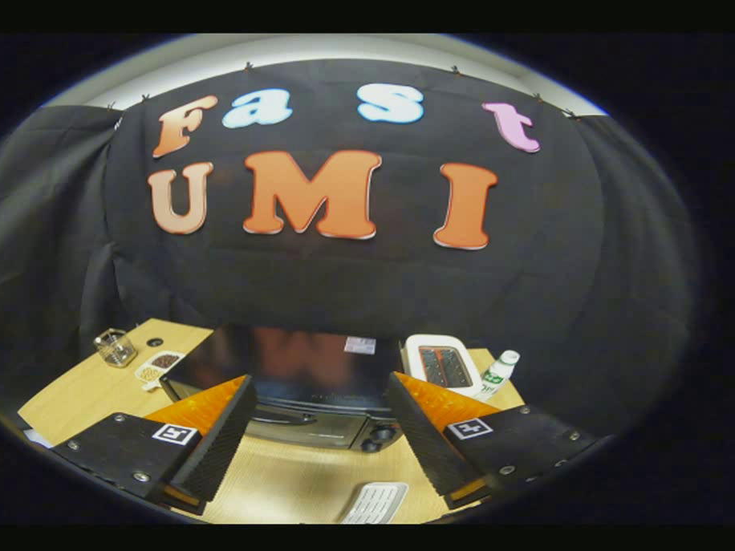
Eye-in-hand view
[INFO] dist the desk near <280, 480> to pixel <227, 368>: 23.8 cm
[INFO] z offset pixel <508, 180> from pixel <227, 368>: 21.3 cm
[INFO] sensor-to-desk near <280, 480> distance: 27.7 cm
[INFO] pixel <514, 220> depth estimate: 59.4 cm
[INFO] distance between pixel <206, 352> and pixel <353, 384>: 25.9 cm
